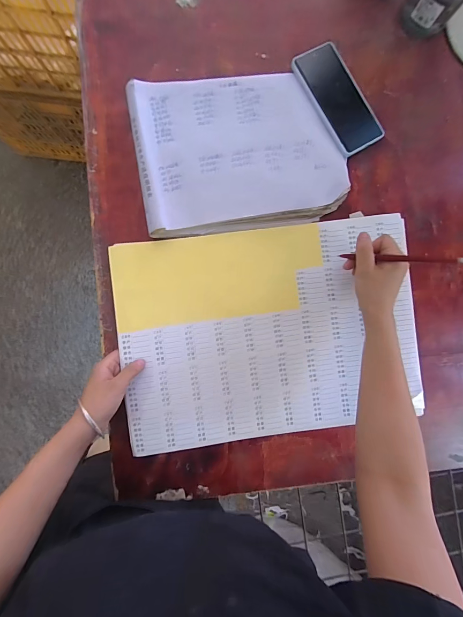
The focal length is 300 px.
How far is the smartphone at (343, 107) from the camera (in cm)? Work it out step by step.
Edge pixels: (309, 50), (366, 148)
Actual span across the view ~ 17.3 cm
Span in the image = sqrt((366 - 309)**2 + (148 - 50)**2) = 113 px
Depth = focal length * actual span / span in the image = 300 * 17.3 / 113 = 45.9 cm
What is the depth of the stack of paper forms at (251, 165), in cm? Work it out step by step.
Edge pixels: (135, 157), (343, 157)
Actual span across the view ~ 31.0 cm
Span in the image = 343 - 135 = 208 px
Depth = focal length * actual span / span in the image = 300 * 31.0 / 208 = 44.7 cm
